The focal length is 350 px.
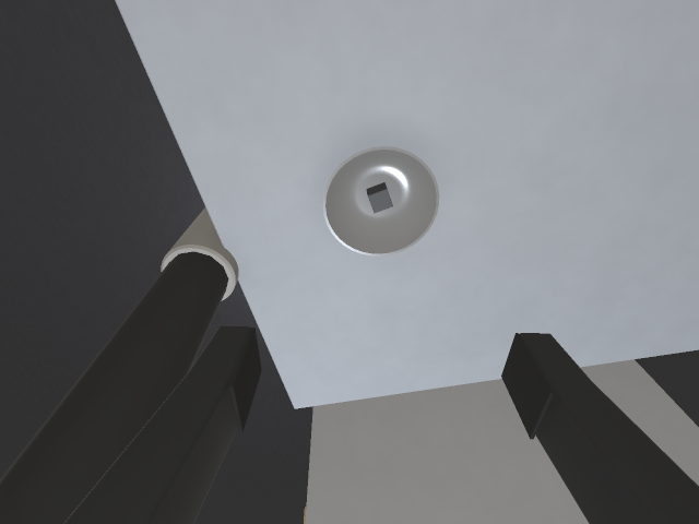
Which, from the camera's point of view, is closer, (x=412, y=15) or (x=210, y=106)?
(x=412, y=15)

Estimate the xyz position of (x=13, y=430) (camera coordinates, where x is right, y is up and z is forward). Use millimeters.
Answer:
(-1961, -985, 2035)

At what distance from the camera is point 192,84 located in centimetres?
33.9

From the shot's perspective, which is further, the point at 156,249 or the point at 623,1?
the point at 156,249

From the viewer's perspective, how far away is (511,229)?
43.3cm

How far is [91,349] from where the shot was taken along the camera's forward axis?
1.716 m

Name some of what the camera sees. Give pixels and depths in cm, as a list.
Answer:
- bowl [389, 224]: 41.7 cm
- cube [379, 198]: 37.8 cm

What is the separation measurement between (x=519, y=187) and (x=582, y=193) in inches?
3.08

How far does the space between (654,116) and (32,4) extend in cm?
150.8

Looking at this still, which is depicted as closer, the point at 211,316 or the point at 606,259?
the point at 211,316

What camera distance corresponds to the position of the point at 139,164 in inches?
49.18

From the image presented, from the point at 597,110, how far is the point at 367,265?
0.985 feet

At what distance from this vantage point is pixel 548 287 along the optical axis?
1.582ft

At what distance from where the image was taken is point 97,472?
0.659ft

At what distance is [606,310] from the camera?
50.7 cm

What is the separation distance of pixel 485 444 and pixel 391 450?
0.173m

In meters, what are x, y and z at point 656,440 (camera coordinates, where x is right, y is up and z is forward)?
(0.525, -0.305, 0.595)

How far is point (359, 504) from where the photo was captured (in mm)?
598
